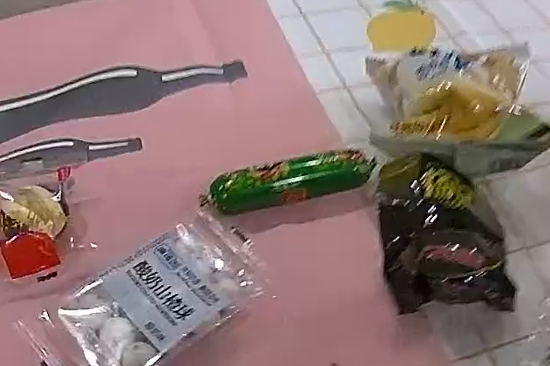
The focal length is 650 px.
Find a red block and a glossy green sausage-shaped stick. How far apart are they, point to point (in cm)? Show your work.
Red block: pixel (30, 230), depth ≈ 30.2 cm
Glossy green sausage-shaped stick: pixel (291, 182), depth ≈ 32.9 cm
Gap across the image ≈ 13.0 cm
Depth gap = 32.9 - 30.2 = 2.7 cm
Distance = sqrt(gap across the image^2 + depth gap^2) = sqrt(13.0^2 + 2.7^2) = 13.3 cm
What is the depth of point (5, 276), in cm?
31.3
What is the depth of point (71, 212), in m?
0.338
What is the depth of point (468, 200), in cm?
32.1
